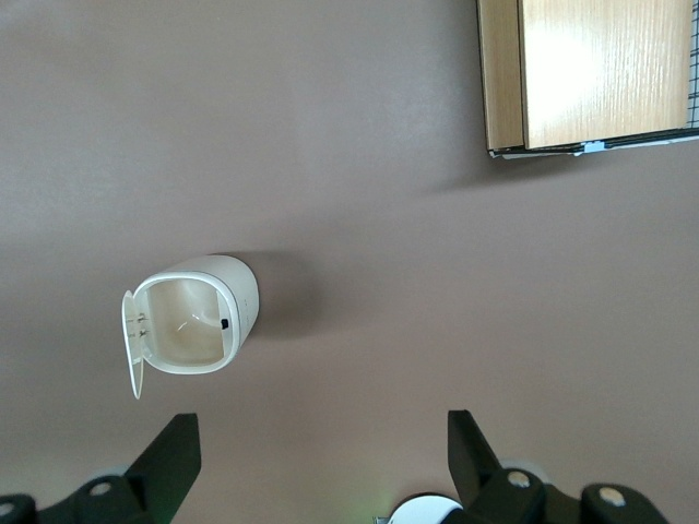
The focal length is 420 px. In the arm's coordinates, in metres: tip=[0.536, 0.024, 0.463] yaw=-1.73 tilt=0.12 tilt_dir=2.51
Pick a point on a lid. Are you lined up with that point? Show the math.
Lid: at (134, 345)
Where the gripper would land: (366, 224)
Offset right in the picture ≈ -0.264 m
Offset up in the picture ≈ -0.113 m
Picture right, in the arm's axes = (cos(yaw), sin(yaw)) = (cos(-1.73), sin(-1.73)) = (-0.159, -0.987)
Picture up, in the arm's axes = (-sin(yaw), cos(yaw)) = (0.987, -0.159)
Move = offset right × picture right + offset up × picture up = -0.264 × (-0.159, -0.987) + (-0.113) × (0.987, -0.159) = (-0.070, 0.279) m
Target = tip + move = (0.536, 0.024) + (-0.070, 0.279) = (0.466, 0.303) m
Distance to move = √((-0.070)² + 0.279²) = 0.288 m
Lined up (within 0.02 m)? 0.288 ≥ 0.02, so no
